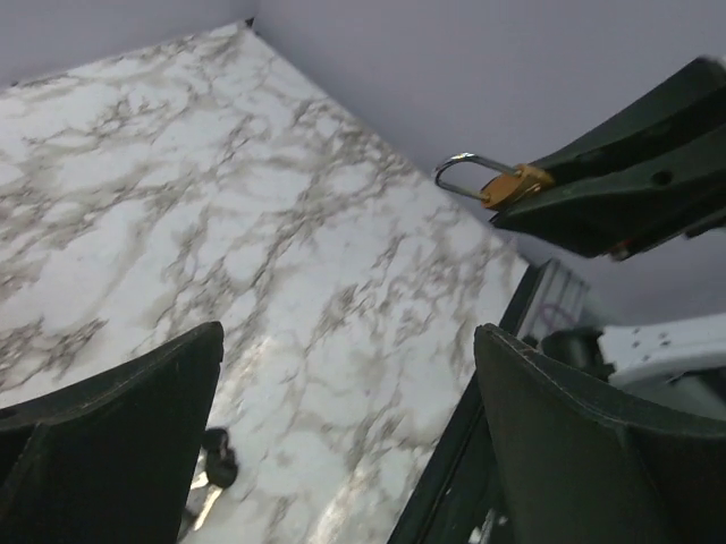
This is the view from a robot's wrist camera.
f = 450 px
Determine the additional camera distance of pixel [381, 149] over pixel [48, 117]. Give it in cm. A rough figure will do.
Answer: My estimate is 25 cm.
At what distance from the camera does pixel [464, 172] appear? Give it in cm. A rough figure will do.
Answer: 81 cm from the camera.
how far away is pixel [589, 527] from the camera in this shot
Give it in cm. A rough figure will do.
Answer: Roughly 7 cm from the viewpoint.
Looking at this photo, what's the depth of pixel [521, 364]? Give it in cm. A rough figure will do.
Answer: It's 11 cm away.
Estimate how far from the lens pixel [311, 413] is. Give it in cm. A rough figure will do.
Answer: Depth: 50 cm.
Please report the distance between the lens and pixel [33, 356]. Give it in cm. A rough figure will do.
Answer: 42 cm or so.
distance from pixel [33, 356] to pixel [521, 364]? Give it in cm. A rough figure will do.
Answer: I'd say 48 cm.
